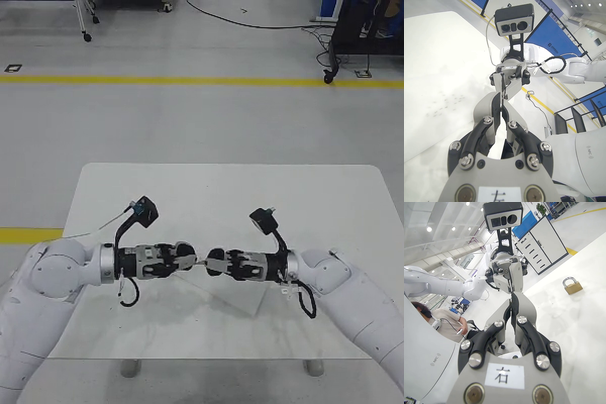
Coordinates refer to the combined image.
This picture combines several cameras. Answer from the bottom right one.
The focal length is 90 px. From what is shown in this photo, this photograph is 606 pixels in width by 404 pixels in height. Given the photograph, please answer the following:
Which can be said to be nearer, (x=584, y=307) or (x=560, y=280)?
(x=584, y=307)

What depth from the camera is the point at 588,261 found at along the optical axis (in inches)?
12.75

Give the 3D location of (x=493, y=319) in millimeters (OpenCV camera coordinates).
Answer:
(-11, 17, 99)

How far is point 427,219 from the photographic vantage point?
258.4 cm

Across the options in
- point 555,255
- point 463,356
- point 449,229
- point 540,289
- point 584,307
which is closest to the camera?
point 463,356

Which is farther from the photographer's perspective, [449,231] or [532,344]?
[449,231]

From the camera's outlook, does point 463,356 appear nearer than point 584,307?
Yes

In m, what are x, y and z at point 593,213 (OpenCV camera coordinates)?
(2.441, -2.449, 2.054)

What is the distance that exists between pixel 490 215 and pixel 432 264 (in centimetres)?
505.1

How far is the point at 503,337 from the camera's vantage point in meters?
0.092

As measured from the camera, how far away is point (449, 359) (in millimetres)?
318

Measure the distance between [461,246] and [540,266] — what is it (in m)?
5.232

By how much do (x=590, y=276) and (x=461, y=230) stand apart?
19.642 feet

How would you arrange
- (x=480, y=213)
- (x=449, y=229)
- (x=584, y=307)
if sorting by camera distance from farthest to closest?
(x=480, y=213)
(x=449, y=229)
(x=584, y=307)

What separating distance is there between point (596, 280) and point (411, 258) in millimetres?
5149

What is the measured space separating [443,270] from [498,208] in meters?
5.656

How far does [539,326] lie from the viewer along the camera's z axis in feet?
1.045

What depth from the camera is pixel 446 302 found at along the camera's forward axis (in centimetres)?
450.0

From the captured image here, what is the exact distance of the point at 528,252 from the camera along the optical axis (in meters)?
1.982

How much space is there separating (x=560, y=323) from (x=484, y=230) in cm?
671.3

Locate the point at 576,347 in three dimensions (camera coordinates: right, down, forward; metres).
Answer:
(0.160, 0.099, 0.196)

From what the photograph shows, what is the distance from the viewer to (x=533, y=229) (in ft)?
5.532

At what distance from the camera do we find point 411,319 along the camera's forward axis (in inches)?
11.77
